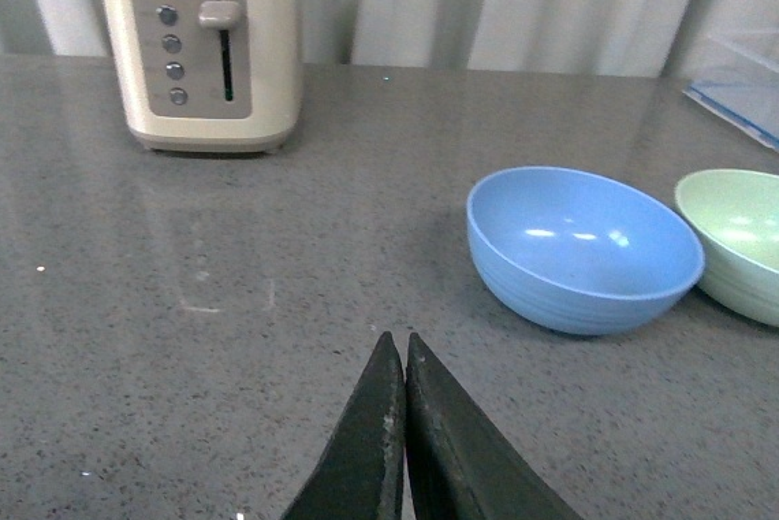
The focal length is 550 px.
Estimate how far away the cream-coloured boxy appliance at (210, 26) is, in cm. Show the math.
Real size ~ 14.7 cm
Edges: (110, 26), (299, 26)
Size in pixels = 299 - 110 = 189 px
Distance from the camera = focal length * real size / size in pixels = 550 * 14.7 / 189 = 42.8 cm
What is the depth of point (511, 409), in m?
0.277
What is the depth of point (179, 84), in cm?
43.5
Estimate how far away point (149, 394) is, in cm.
27.6
